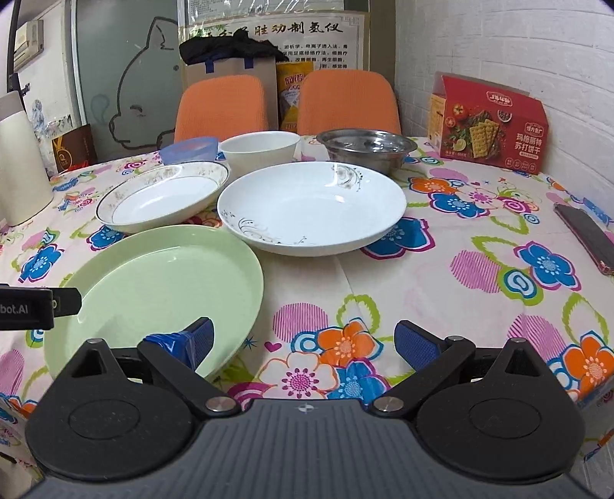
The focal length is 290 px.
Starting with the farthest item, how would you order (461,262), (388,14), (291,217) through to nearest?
(388,14), (291,217), (461,262)

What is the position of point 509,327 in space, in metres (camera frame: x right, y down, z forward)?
(0.144, 0.054, 0.164)

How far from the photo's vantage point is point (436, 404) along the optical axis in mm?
52

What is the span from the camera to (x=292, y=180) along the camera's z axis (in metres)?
0.330

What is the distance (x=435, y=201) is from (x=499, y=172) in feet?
0.744

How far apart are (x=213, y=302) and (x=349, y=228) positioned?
0.458 ft

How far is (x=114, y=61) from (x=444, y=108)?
1740mm

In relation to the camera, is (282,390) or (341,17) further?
(341,17)

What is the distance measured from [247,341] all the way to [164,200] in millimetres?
260

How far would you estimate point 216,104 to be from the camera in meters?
0.889

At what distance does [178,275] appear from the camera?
22.2 cm

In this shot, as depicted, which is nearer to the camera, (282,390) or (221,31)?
(282,390)

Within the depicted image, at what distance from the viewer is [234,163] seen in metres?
0.351

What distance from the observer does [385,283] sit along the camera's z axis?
0.689 feet

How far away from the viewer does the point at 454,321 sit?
0.572 ft

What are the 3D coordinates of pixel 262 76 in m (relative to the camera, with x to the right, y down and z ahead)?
(-0.203, -0.774, 1.087)

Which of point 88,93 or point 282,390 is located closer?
point 282,390

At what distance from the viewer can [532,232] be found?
261 mm

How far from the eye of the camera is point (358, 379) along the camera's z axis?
146 mm

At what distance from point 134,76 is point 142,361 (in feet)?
5.837

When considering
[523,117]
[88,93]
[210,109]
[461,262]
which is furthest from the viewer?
[88,93]

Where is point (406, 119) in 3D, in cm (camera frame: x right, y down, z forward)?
(46.1, -62.1, 119.1)

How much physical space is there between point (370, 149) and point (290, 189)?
0.168 meters
